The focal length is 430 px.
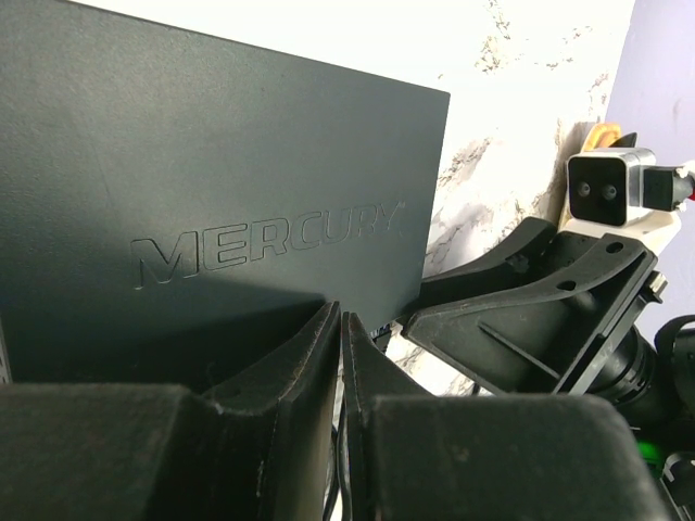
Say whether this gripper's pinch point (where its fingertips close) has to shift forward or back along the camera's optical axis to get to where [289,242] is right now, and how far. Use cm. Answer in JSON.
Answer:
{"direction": "back", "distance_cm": 2.1}

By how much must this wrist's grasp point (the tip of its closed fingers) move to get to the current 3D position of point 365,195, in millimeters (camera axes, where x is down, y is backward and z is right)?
(-43, -2, 12)

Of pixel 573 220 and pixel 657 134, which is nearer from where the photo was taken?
pixel 573 220

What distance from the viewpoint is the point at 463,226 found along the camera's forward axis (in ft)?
0.943

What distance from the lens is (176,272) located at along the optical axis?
102 mm

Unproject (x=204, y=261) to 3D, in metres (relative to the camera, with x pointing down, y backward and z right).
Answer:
(-0.001, -0.107, -0.037)

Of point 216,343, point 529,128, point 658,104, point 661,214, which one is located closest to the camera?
point 216,343

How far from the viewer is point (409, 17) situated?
7.21 inches

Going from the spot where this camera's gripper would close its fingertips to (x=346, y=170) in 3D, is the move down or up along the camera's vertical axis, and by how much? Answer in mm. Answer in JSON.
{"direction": "up", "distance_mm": 50}

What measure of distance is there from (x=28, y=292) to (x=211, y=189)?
0.140ft

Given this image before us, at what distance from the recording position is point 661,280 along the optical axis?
8.07 inches

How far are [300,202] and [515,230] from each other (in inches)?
7.26

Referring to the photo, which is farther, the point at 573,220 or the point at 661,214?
the point at 573,220

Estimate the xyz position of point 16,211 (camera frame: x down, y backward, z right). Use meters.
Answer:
(-0.010, -0.074, -0.059)

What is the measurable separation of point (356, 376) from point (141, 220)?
0.057 m

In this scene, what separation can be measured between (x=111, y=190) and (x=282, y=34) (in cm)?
8.2

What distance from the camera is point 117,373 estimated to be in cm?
9.8

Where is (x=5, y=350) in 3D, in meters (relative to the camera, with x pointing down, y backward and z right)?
(0.016, -0.080, -0.065)

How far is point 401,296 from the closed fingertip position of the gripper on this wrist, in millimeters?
54

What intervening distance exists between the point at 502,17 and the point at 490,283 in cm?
15.8

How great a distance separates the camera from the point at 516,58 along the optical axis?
0.282m

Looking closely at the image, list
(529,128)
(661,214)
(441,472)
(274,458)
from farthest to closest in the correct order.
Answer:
(529,128)
(661,214)
(274,458)
(441,472)

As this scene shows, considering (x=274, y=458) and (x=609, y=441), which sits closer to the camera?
(x=609, y=441)

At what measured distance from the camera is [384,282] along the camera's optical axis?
179 mm

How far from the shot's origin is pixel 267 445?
0.059m

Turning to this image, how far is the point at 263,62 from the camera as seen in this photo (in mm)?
104

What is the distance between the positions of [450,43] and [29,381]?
8.66 inches
